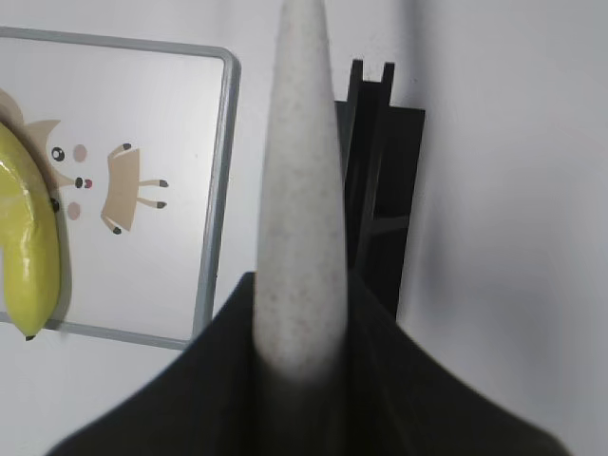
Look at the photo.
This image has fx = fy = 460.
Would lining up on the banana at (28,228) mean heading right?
nope
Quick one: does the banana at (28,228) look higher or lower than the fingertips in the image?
The banana at (28,228) is higher in the image.
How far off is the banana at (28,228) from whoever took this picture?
About 0.324 metres from the camera.
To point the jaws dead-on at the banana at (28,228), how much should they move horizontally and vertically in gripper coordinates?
Move 0.184 metres left and 0.072 metres down.
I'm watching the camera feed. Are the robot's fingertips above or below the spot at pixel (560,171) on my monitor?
In the picture, the robot's fingertips are below the spot at pixel (560,171).
